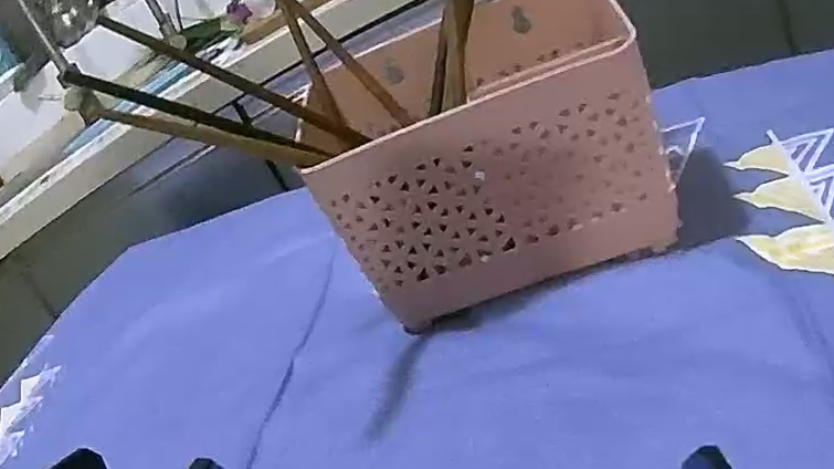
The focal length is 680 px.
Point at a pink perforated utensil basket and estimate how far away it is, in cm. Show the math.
Pixel: (537, 179)
Endpoints: (321, 207), (649, 99)
Apparent size = sqrt((649 - 321)^2 + (207 - 99)^2) = 345 px
True size ≈ 15.5 cm
Depth = focal length * true size / apparent size = 680 * 15.5 / 345 = 30.6 cm
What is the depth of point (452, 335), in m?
0.335
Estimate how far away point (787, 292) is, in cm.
26.2
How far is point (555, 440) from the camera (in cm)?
26.1
